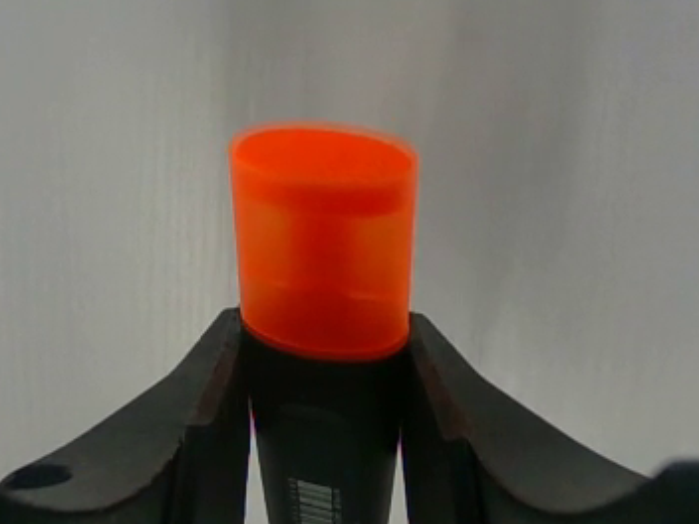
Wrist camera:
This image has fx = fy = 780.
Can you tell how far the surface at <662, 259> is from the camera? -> Roughly 18.1cm.
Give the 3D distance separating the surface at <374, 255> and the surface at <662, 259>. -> Approximately 9.4cm.
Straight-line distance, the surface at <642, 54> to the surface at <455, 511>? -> Around 13.0cm, point to point.
